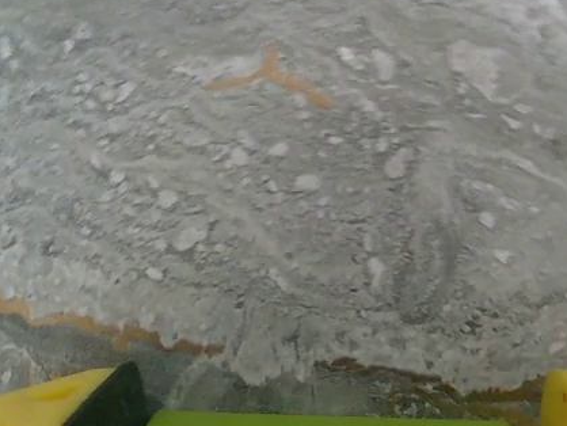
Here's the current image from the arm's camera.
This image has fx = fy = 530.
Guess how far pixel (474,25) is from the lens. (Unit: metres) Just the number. 0.087
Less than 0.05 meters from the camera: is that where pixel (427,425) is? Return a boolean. False
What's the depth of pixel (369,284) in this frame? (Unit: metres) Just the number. 0.093
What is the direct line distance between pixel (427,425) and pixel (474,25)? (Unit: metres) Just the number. 0.068
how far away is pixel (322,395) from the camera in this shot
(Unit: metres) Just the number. 0.095
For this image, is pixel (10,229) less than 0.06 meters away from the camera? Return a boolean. False
